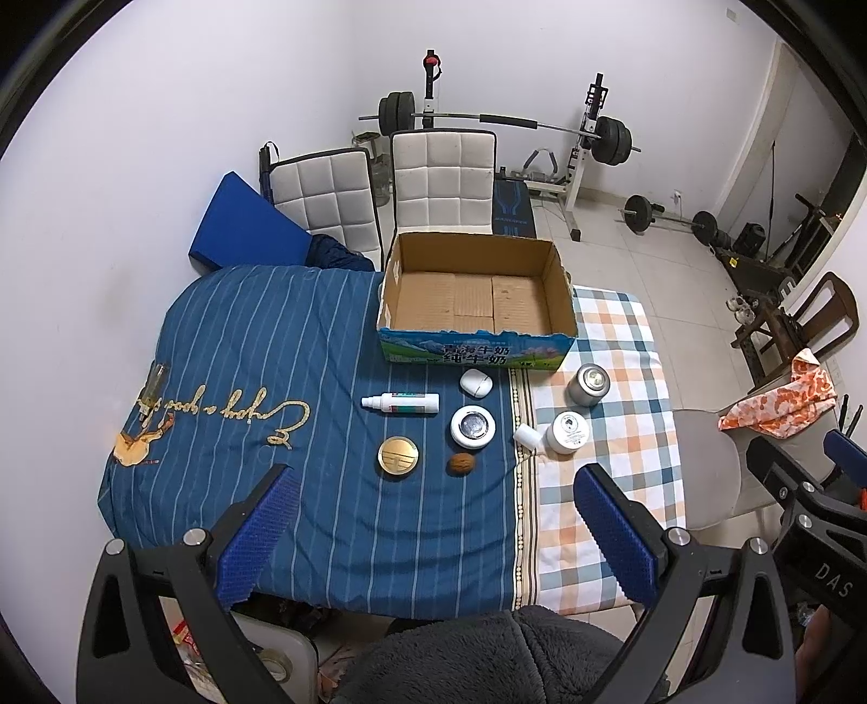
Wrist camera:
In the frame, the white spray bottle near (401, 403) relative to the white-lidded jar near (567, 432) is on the left.
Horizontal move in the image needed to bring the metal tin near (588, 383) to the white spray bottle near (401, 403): left.
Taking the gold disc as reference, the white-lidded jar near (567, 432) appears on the right side in the photo.
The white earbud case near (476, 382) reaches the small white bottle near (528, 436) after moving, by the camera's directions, 8.1 cm right, 8.9 cm down and 6.1 cm back.
